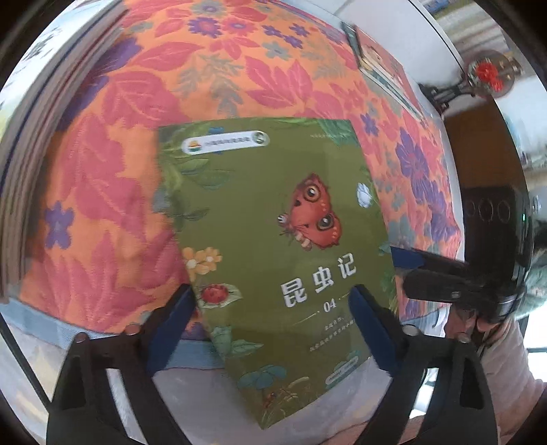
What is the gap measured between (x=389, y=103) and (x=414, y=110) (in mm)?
126

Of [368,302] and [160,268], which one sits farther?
[160,268]

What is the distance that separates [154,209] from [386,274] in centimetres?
19.1

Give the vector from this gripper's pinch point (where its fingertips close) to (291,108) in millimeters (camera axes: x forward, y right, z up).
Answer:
(32, 19, 140)

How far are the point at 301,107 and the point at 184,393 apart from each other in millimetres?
251

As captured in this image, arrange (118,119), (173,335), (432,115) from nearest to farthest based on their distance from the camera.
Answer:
(173,335)
(118,119)
(432,115)

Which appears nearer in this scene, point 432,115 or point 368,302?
point 368,302

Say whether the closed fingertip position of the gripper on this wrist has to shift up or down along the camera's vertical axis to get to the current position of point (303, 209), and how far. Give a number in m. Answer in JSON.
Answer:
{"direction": "up", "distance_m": 0.048}

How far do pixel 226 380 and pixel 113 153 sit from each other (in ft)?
0.564

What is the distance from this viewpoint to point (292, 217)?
0.133 metres

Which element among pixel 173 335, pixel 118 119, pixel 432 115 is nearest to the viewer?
pixel 173 335

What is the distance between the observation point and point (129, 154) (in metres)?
0.104

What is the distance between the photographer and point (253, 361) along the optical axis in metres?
0.109

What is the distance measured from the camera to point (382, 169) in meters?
0.212

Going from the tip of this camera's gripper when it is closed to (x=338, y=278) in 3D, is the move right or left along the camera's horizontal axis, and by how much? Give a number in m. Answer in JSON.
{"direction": "right", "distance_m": 0.049}

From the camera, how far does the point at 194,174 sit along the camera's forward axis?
109 mm

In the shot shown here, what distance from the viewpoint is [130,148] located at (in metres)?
0.105

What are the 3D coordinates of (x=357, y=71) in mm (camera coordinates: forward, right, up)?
(227, 128, 233)

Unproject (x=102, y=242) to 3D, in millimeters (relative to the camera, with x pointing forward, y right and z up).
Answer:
(94, -99, -8)

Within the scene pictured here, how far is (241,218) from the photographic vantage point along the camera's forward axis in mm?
118

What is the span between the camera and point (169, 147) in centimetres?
10.5

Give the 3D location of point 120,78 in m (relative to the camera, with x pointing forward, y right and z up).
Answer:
(0.097, -0.114, 0.114)

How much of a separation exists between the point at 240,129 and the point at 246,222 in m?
0.062

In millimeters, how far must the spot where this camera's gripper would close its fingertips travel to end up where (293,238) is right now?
33

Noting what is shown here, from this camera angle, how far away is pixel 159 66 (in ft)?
0.365

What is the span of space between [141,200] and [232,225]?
0.058 meters

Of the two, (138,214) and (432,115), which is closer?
(138,214)
